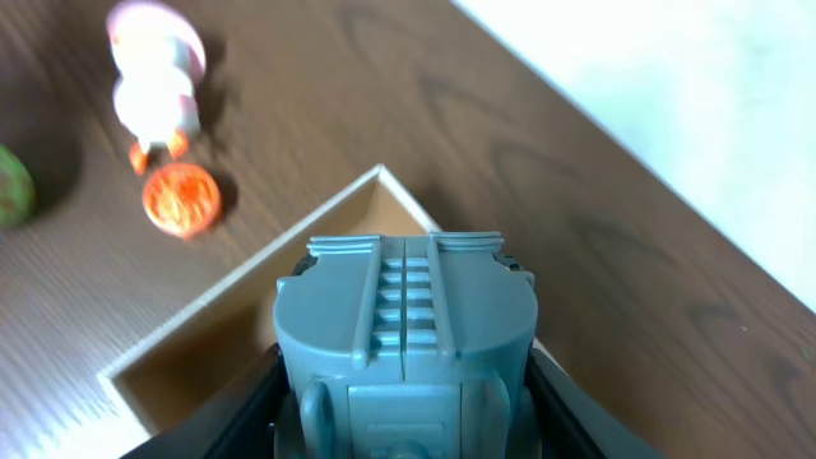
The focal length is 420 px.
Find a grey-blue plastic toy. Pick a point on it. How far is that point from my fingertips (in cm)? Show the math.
Where the fingertips would meet: at (403, 379), depth ≈ 9.5 cm
Grey-blue plastic toy: at (406, 311), depth ≈ 7.6 cm
Forward = object depth - fingertip depth = 7.6 - 9.5 = -1.9 cm
Right of the fingertips ≈ 0.1 cm
Down from the fingertips ≈ -1.9 cm
Straight-line distance = √(forward² + right² + down²) = √((-1.9)² + 0.1² + (-1.9)²) = 2.7 cm
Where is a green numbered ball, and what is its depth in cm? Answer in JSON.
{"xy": [23, 199], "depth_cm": 29.2}
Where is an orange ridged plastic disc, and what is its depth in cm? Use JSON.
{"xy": [182, 195], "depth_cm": 30.4}
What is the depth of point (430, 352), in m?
0.07
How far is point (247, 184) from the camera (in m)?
0.34
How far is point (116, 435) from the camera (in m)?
0.28
